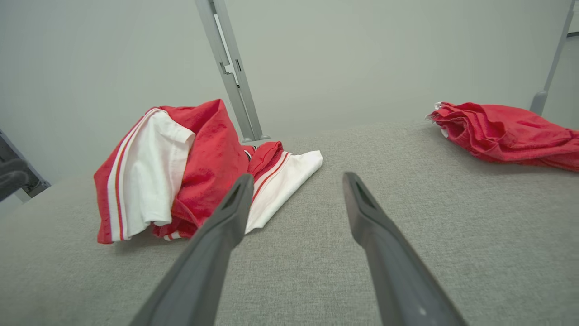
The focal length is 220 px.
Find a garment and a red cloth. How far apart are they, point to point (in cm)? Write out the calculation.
Garment: pixel (218, 159), depth ≈ 24.6 cm
Red cloth: pixel (503, 134), depth ≈ 24.0 cm
Gap in the image plane ≈ 31.7 cm
Depth gap = 24.6 − 24.0 = 0.6 cm
Total distance = √(gap in the image plane² + depth gap²) = √(31.7² + 0.6²) = 31.7 cm
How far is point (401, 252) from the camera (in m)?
0.069
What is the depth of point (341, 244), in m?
0.213
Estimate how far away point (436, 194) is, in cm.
24.2
